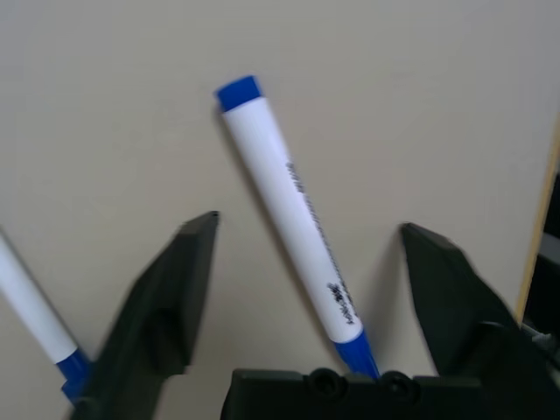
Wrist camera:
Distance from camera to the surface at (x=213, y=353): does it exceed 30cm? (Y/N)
N
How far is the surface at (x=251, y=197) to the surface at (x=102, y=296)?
7.4cm
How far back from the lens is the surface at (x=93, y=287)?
13.9cm
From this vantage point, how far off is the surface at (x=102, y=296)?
14.0cm
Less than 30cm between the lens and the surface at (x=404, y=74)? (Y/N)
Y
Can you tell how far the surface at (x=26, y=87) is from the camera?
11.9cm
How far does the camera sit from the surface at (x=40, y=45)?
11.6cm
